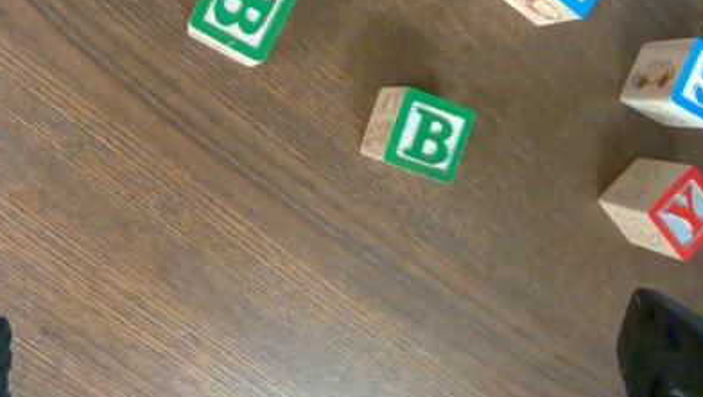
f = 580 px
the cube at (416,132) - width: 4 cm
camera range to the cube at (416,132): 22 cm
